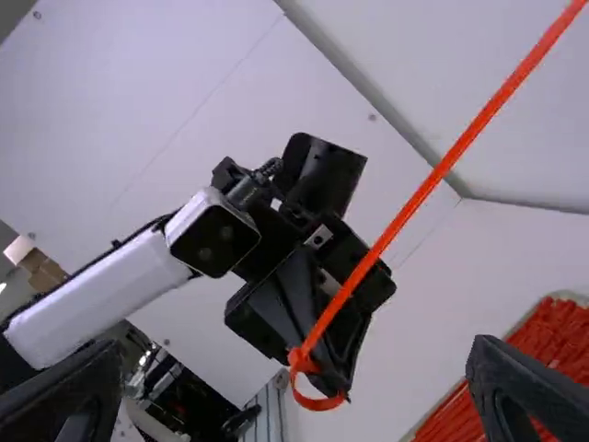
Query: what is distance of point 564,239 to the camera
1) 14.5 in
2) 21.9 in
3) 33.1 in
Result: 2
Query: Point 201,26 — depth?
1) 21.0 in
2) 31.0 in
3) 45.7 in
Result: 2
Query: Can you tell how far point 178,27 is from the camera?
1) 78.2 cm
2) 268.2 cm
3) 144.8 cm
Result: 1
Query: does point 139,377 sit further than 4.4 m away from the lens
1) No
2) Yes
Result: 1
